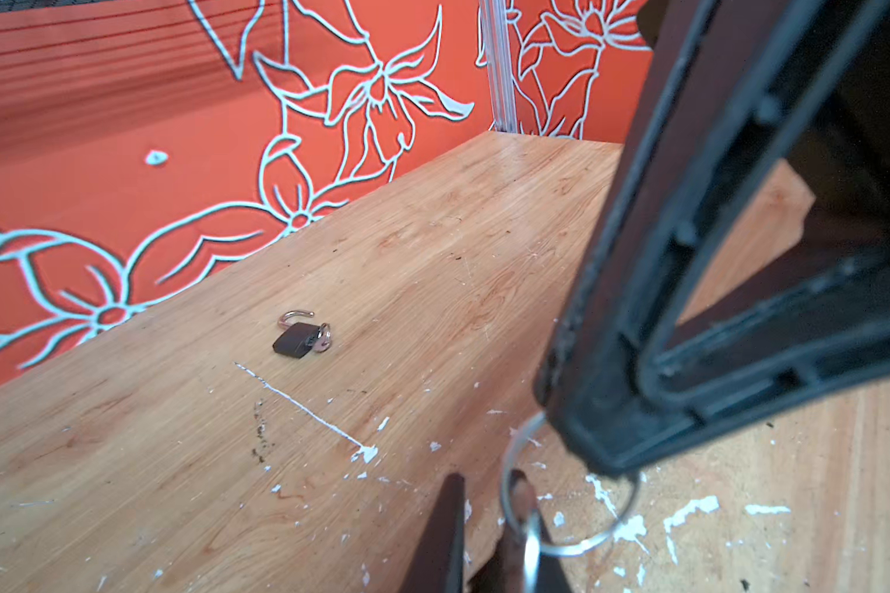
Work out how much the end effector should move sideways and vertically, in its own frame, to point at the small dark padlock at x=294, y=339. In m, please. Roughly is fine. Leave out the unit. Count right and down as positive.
[-0.16, 0.12]
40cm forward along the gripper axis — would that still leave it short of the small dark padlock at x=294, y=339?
No.
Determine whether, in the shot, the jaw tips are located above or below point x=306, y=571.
Above.
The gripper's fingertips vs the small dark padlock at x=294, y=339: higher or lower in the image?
Lower.
